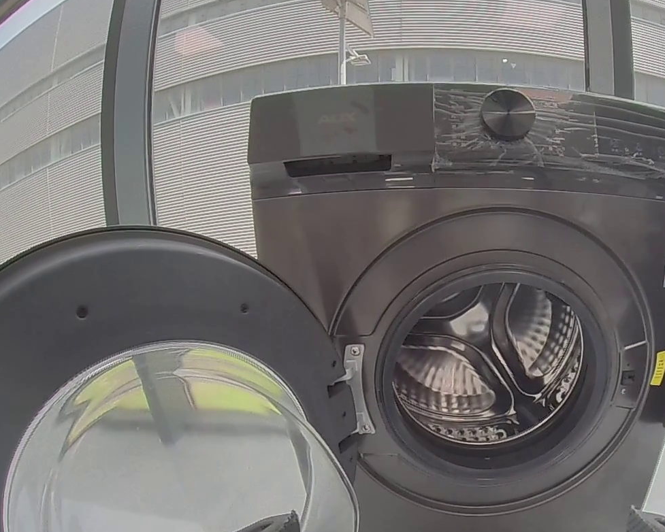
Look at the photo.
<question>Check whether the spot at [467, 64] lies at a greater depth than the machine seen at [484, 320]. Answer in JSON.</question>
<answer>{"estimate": true}</answer>
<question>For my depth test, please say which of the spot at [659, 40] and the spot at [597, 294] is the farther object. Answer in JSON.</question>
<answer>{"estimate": "spot at [659, 40]"}</answer>
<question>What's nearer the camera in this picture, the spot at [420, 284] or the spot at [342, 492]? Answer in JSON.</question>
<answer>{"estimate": "spot at [342, 492]"}</answer>
